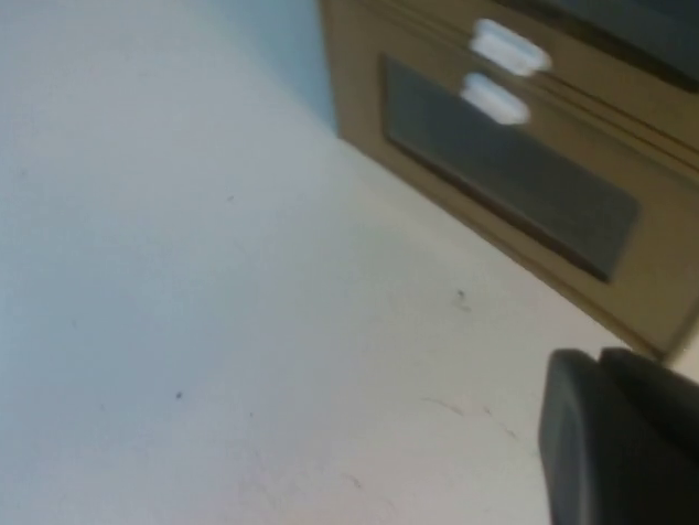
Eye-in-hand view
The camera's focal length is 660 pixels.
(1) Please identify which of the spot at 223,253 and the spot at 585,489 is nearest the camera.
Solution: spot at 585,489
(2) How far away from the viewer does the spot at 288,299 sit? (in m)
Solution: 0.449
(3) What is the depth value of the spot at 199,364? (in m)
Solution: 0.423
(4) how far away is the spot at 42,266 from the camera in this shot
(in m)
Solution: 0.478
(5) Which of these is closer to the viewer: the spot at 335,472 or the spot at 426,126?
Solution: spot at 335,472
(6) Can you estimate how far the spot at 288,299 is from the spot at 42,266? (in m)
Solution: 0.182
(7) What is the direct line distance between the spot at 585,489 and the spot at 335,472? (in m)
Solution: 0.327
